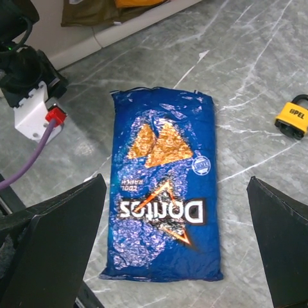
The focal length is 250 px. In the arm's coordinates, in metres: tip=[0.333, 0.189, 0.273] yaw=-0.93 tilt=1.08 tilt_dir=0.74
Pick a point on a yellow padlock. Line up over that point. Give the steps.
Yellow padlock: pixel (295, 117)
Where the gripper would land: (210, 195)
Error right in the picture ≈ 0.128 m
Error up in the picture ≈ 0.113 m
Picture right, in the arm's axes = (cos(yaw), sin(yaw)) = (cos(-0.93), sin(-0.93)) = (0.598, -0.802)
Picture up, in the arm's axes = (-sin(yaw), cos(yaw)) = (0.802, 0.598)
Move = error right × picture right + error up × picture up = 0.128 × (0.598, -0.802) + 0.113 × (0.802, 0.598) = (0.167, -0.035) m
Target = tip + move = (0.333, 0.189) + (0.167, -0.035) = (0.500, 0.154) m
Distance to move = √(0.167² + (-0.035)²) = 0.171 m
Lined up to begin with (within 0.02 m)? 0.171 ≥ 0.02, so no
